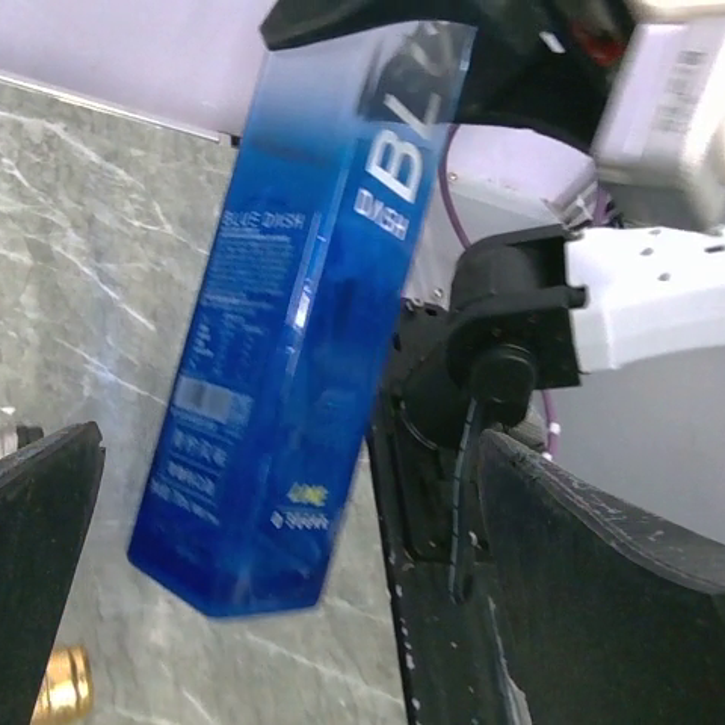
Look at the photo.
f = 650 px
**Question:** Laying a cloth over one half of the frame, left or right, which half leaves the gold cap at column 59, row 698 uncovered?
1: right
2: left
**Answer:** 1

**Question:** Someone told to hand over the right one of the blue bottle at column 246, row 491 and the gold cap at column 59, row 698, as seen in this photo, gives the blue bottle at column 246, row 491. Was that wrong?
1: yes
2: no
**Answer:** 2

